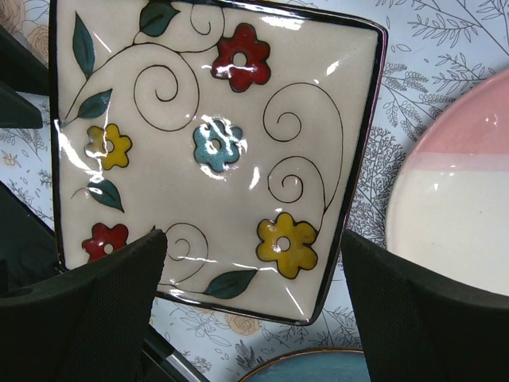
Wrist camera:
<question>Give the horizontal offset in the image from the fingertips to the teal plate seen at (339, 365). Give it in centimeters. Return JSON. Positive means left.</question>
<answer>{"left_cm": -6.7}</answer>
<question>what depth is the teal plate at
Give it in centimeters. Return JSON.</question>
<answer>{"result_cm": 23.8}</answer>
